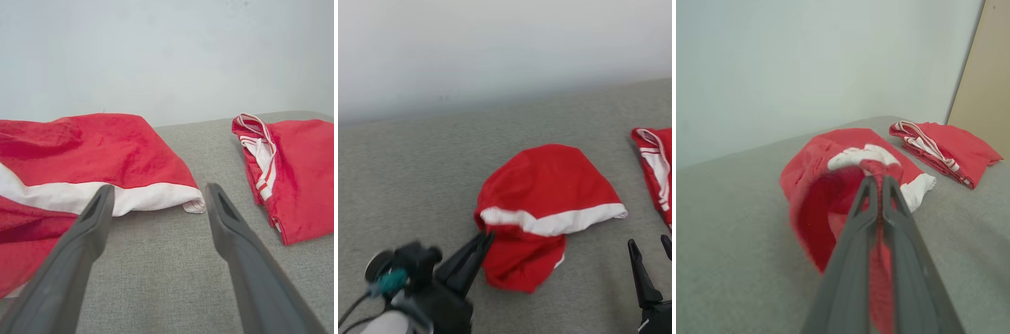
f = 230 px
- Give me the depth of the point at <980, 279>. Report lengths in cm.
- ~24.8cm
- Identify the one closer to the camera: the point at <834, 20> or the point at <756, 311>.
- the point at <756, 311>
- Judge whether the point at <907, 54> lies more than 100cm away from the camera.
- no
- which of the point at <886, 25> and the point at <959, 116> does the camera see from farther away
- the point at <959, 116>
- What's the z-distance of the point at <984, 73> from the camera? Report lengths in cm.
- ~95.4cm
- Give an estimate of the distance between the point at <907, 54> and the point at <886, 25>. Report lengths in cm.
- ~16.2cm
